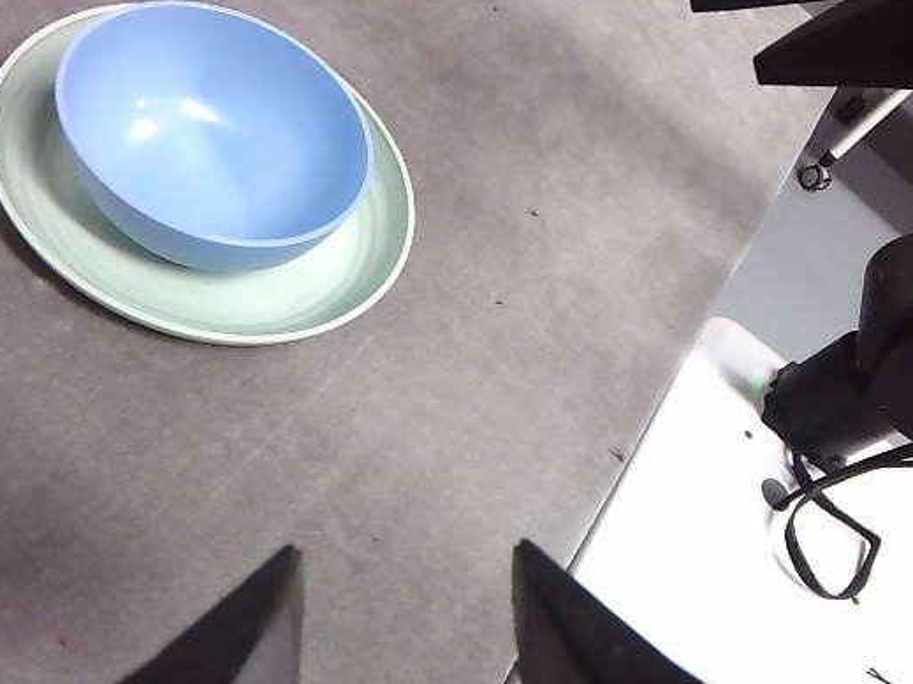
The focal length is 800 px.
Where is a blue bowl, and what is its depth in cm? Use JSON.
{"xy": [219, 141], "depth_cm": 40.9}
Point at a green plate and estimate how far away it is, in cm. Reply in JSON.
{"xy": [314, 294], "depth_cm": 39.5}
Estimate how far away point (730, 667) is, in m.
0.395
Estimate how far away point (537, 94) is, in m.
0.556
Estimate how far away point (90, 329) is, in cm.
34.3
